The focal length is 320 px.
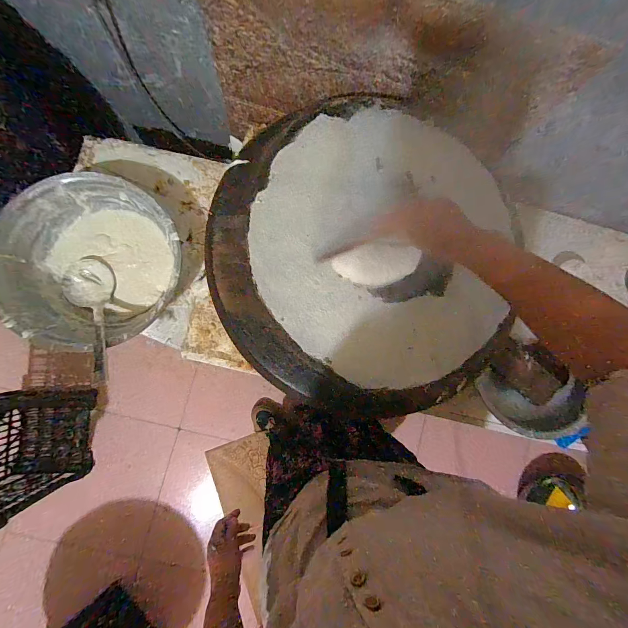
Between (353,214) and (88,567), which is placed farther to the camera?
(88,567)

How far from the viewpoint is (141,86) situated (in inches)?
33.64

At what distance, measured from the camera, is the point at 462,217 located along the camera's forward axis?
21.28 inches

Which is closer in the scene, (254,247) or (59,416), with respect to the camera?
(254,247)

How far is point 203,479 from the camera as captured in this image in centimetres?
129.8

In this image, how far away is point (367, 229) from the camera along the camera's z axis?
1.746ft

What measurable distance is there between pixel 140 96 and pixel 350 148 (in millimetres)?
705

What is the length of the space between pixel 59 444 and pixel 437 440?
1554 millimetres

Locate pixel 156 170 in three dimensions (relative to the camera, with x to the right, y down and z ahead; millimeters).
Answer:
(-393, -360, 813)

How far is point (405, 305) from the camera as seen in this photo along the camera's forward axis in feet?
1.718

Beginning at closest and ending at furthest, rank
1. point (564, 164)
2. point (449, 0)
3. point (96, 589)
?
1. point (449, 0)
2. point (564, 164)
3. point (96, 589)

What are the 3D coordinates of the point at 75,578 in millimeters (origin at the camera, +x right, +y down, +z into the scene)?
(-870, 970, 1161)

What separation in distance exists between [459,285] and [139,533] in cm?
147.2

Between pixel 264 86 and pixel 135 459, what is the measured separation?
1377mm

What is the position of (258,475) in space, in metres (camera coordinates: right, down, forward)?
(-0.225, 0.660, 1.289)

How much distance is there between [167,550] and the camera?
47.99 inches

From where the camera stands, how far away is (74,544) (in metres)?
1.197

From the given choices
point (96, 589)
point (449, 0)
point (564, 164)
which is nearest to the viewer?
point (449, 0)

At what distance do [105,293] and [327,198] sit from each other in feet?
1.935

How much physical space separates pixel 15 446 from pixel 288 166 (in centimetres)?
146.0

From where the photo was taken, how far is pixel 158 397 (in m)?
1.321

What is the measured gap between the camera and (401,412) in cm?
53.4

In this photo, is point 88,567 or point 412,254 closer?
point 412,254
